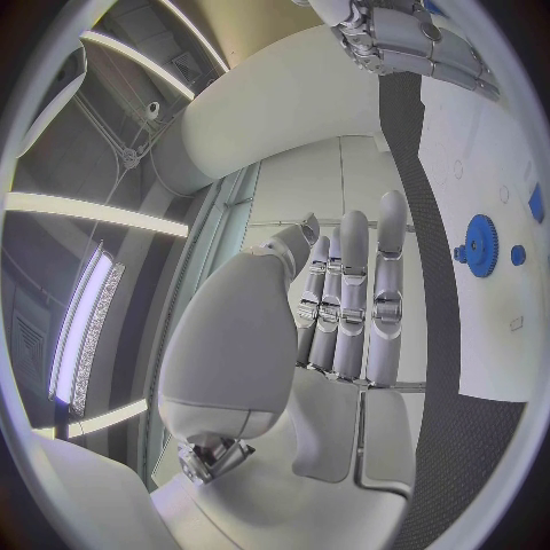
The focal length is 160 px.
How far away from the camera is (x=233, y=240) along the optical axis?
1853 millimetres

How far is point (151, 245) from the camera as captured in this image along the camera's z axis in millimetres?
1405

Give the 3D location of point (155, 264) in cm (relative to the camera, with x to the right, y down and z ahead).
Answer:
(-140.3, -10.4, 144.9)

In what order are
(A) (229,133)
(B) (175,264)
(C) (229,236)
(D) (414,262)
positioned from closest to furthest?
(D) (414,262) → (A) (229,133) → (B) (175,264) → (C) (229,236)

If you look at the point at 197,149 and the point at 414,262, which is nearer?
the point at 414,262

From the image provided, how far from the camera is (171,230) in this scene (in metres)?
1.185

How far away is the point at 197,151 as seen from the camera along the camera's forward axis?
1272 millimetres

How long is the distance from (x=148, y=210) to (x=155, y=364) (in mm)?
1399

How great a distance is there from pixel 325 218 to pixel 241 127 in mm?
1004

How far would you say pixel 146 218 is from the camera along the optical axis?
965 mm

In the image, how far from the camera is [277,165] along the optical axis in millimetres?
1813

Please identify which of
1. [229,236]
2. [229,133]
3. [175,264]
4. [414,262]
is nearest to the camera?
[414,262]

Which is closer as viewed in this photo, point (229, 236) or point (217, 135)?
point (217, 135)

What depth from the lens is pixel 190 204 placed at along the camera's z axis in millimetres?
1848

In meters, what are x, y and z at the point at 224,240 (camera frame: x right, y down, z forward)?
(-0.693, -0.372, 1.927)

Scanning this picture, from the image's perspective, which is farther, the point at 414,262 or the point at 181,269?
the point at 181,269

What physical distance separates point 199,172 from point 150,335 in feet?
5.082

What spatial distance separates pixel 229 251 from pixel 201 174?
81.9 cm

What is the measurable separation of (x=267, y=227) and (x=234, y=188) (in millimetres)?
1217

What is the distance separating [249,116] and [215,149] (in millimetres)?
453

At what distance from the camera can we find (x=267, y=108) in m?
0.970

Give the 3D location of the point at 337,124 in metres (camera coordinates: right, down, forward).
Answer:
(0.517, -1.031, 1.010)

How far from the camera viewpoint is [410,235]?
92.2cm
